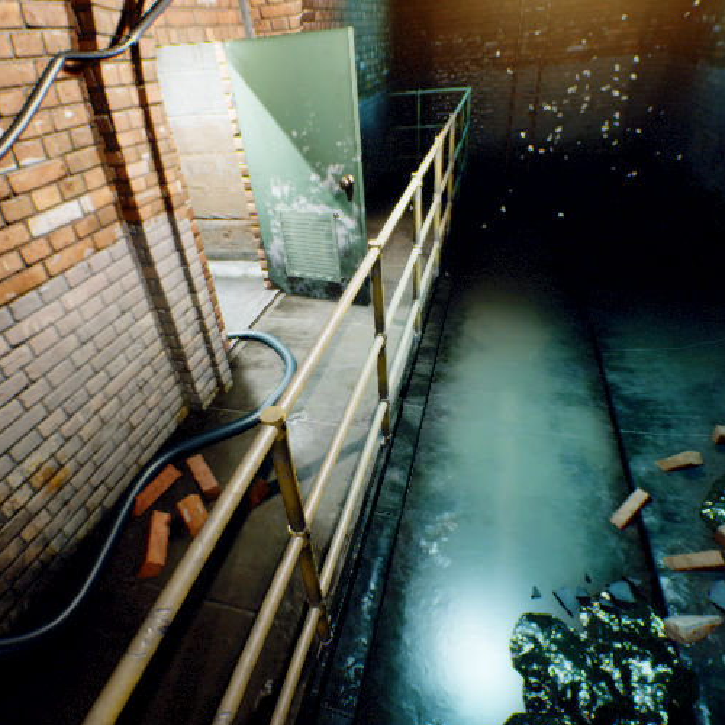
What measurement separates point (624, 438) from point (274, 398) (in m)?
2.91

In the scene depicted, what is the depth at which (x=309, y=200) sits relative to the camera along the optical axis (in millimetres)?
3934

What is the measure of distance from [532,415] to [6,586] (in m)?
4.03

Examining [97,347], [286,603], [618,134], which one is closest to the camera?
[286,603]

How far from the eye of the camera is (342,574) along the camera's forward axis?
226 centimetres

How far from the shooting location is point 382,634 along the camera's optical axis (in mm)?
2915

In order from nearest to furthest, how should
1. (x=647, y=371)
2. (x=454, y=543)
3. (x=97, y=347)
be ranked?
(x=97, y=347), (x=454, y=543), (x=647, y=371)

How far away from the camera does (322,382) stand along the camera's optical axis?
3.43 metres

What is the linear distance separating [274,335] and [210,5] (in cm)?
244

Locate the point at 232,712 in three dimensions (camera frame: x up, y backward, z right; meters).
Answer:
(-0.88, -1.16, -0.33)

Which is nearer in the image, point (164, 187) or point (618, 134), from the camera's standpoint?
point (164, 187)

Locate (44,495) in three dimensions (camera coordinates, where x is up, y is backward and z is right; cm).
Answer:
(-63, -216, -152)

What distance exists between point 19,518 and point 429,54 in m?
9.87

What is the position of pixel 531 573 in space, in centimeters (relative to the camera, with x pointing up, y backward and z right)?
(-142, -318, 113)

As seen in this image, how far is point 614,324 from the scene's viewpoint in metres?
5.36

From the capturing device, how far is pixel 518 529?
346 cm

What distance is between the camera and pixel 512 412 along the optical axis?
14.7 ft

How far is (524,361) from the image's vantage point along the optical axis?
16.8 ft

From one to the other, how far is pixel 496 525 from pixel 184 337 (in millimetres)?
2598

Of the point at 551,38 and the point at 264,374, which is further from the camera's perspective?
the point at 551,38

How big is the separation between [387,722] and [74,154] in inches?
130

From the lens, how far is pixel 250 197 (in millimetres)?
4204

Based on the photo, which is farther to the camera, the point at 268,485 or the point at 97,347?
the point at 268,485
